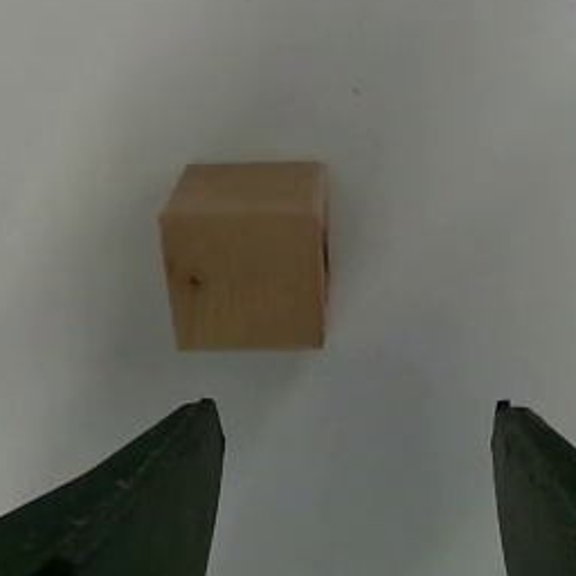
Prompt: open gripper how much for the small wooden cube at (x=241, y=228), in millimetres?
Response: about 30 millimetres

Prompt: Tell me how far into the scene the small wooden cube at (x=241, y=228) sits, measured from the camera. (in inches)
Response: about 6.4 inches

